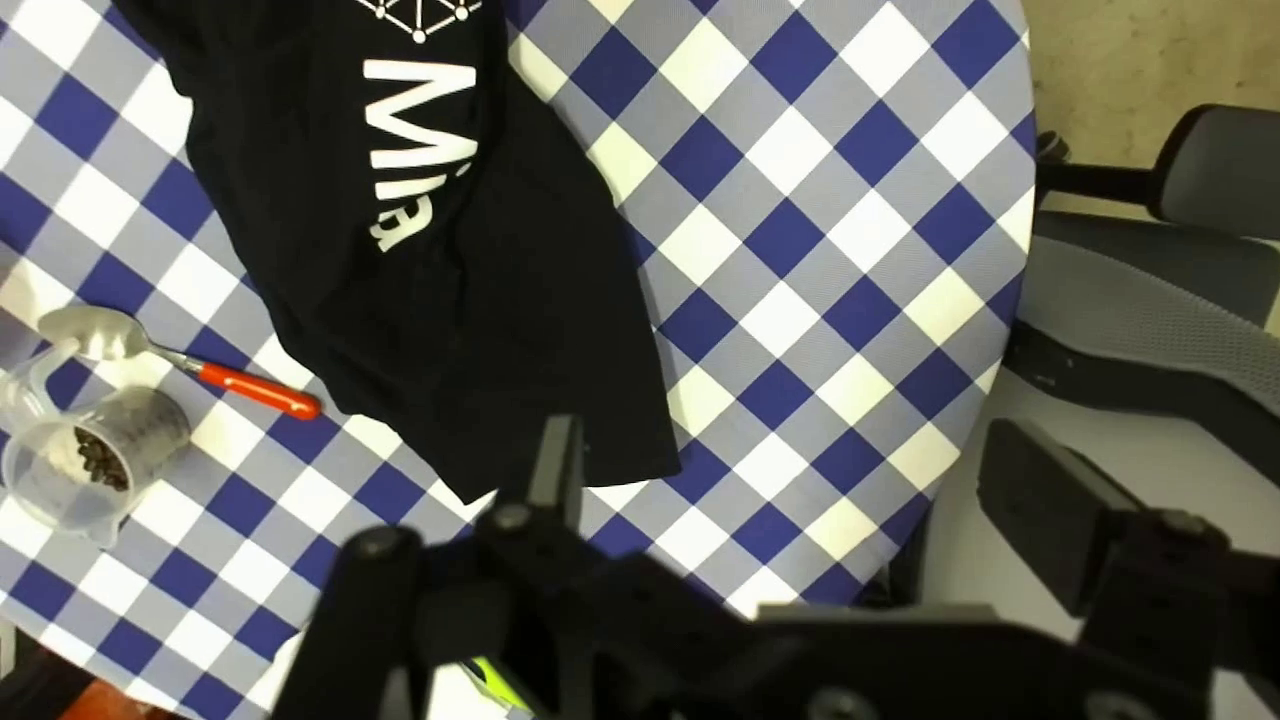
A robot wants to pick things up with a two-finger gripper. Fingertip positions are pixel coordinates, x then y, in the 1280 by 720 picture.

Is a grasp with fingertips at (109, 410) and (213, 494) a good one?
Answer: No

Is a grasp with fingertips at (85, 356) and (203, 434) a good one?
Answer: No

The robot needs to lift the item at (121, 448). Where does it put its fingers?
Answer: [[67, 389], [176, 475]]

